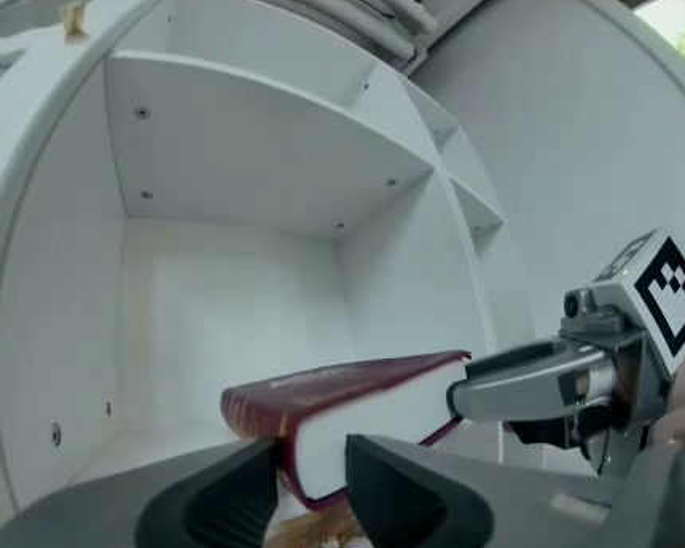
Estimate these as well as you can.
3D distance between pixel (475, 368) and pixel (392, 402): 117 mm.
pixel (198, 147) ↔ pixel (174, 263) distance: 167 mm.
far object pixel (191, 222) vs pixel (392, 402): Pixel (191, 222).
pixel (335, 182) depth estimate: 337 mm.
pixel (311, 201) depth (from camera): 370 mm.
